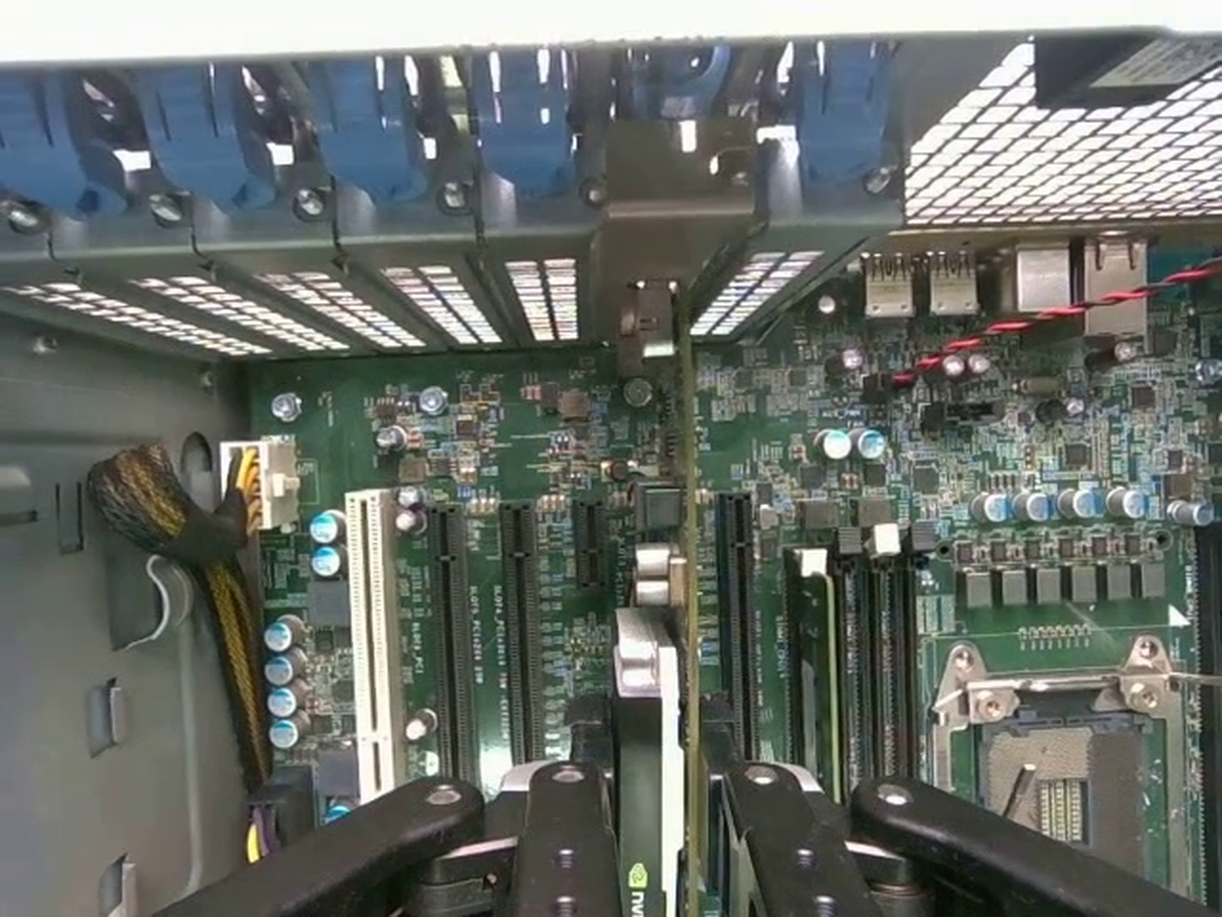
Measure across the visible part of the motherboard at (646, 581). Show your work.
Actual size: about 27.8 cm
Opposite edges: (263, 575), (1204, 590)
Size in pixels = sqrt((1204 - 263)^2 + (590 - 575)^2) = 941 px
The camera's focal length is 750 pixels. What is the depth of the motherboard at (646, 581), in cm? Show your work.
Distance = focal length * actual size / size in pixels = 750 * 27.8 / 941 = 22.2 cm
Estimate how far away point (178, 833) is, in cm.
18.1
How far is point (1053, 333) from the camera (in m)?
0.20
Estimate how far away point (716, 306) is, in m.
0.17
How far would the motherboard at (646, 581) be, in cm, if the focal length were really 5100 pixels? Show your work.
Distance = focal length * actual size / size in pixels = 5100 * 27.8 / 941 = 150.7 cm
